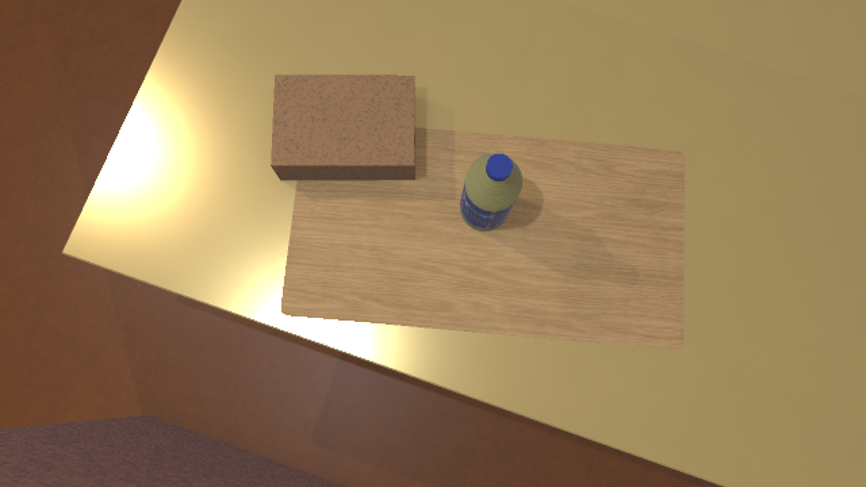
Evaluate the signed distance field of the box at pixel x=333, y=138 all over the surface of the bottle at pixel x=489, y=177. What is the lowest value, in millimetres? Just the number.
71
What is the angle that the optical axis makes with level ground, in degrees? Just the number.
78
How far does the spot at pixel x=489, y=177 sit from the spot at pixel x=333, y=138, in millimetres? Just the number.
236
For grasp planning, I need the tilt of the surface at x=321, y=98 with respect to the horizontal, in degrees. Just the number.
0
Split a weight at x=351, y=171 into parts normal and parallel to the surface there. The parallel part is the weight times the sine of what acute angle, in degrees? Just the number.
88
